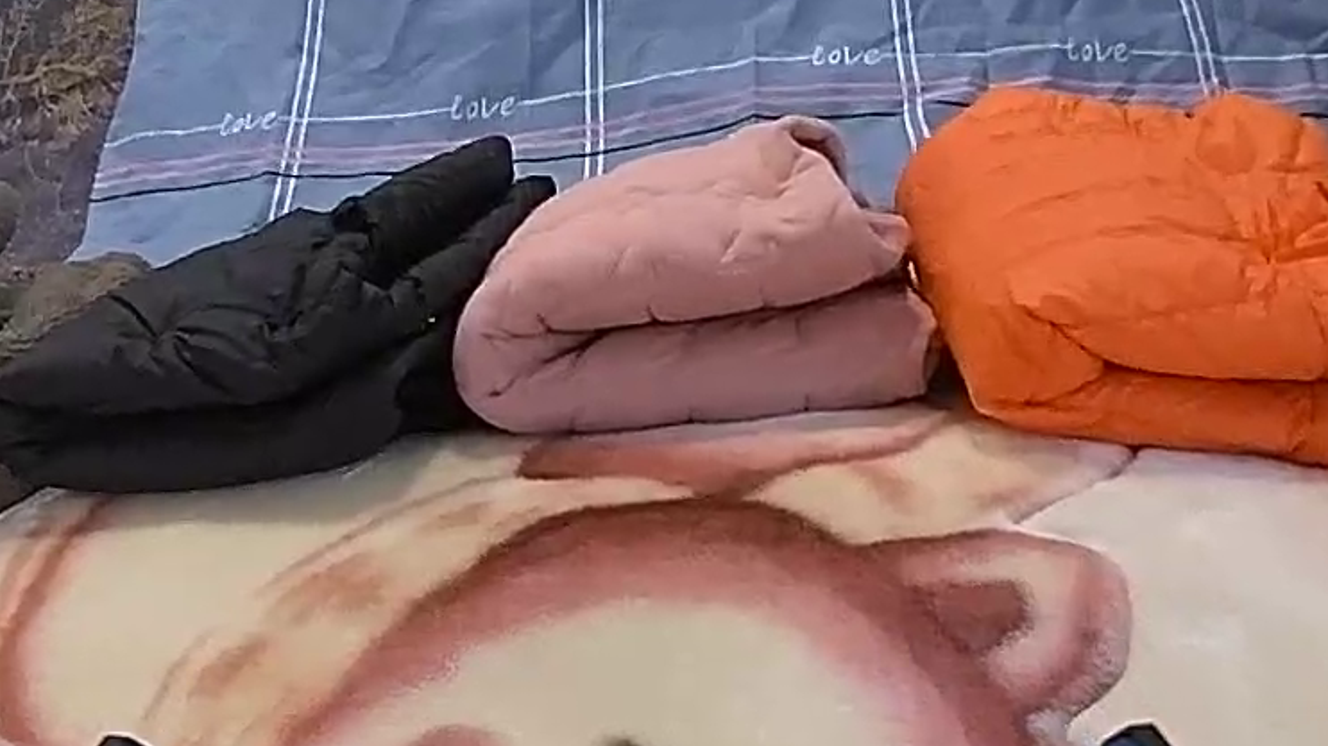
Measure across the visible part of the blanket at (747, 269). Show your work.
Physical size ≈ 19.6 cm
Endpoints: (473, 299), (905, 253)
Apparent size = √((905 - 473)² + (299 - 253)²) = 434 px
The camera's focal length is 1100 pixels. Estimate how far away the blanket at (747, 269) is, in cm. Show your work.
Depth = focal length · physical size / apparent size = 1100 · 19.6 / 434 = 49.7 cm
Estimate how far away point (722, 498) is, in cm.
43.5
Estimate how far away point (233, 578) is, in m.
0.427
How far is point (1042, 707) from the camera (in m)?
0.316
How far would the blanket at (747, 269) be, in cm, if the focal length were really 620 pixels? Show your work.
Depth = focal length · physical size / apparent size = 620 · 19.6 / 434 = 28.0 cm
